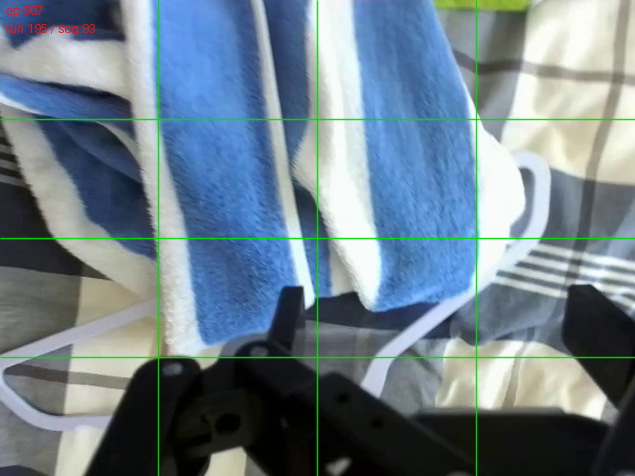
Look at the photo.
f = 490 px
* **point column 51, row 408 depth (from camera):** 37.9 cm
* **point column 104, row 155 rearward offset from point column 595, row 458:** 22.7 cm
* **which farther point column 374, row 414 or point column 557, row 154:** point column 557, row 154
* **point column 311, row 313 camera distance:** 36.6 cm
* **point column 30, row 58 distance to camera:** 26.9 cm
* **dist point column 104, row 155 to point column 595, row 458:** 30.2 cm
